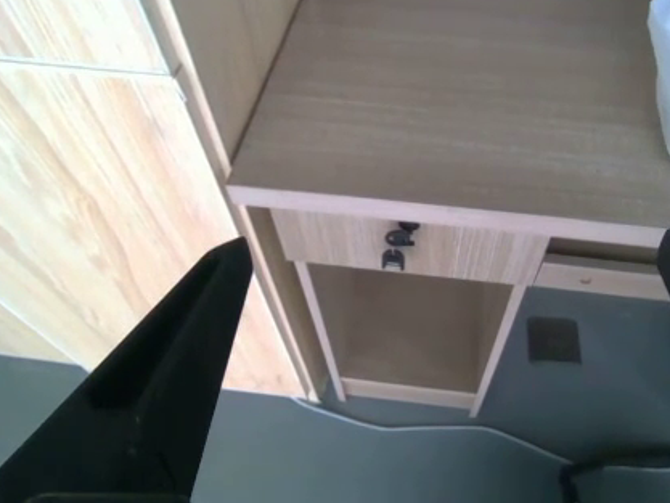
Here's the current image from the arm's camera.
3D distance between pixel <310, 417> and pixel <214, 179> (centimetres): 69.0
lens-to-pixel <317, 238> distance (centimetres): 55.1
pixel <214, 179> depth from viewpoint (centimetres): 50.1
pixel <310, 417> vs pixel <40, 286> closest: pixel <40, 286>
